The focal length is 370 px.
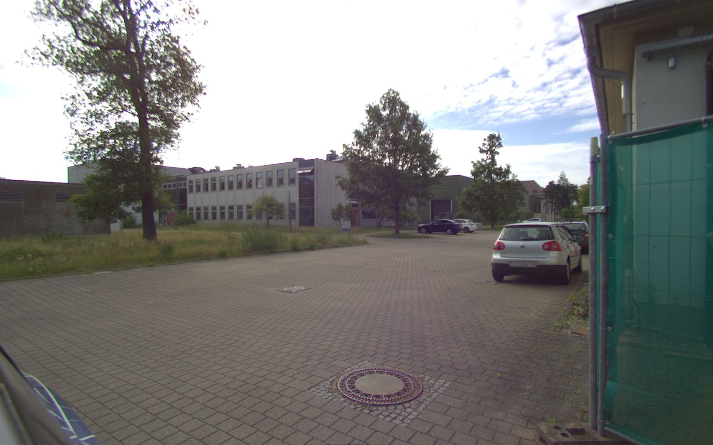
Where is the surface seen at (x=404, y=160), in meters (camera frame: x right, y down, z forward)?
(4.13, -4.52, 28.28)

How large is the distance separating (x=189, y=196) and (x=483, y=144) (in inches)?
1746

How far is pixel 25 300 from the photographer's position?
7.24 m

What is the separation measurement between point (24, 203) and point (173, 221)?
25463mm

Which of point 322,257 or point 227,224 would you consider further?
point 227,224

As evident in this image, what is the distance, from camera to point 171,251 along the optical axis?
13.3 m

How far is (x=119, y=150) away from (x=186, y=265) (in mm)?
9368

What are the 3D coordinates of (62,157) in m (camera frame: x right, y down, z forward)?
(-14.44, -3.12, 18.53)

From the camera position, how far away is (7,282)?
8.92m

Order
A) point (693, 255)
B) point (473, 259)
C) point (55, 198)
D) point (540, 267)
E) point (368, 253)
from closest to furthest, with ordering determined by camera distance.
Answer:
point (693, 255), point (540, 267), point (473, 259), point (368, 253), point (55, 198)

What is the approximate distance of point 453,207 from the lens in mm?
78063

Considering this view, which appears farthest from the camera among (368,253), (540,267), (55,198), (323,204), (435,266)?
(323,204)

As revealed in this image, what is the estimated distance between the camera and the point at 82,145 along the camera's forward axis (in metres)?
18.5

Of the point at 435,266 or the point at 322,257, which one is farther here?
the point at 322,257

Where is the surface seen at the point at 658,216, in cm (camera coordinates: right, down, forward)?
(175, -3, 211)

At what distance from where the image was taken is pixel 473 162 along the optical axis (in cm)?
5535

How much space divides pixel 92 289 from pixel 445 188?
249ft

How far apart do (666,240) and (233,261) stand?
42.3 ft

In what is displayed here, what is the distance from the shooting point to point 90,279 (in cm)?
939

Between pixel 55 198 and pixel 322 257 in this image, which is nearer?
pixel 322 257

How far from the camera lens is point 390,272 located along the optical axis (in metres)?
11.3

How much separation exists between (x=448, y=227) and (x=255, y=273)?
27.8 meters

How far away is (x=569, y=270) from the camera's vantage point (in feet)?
27.8
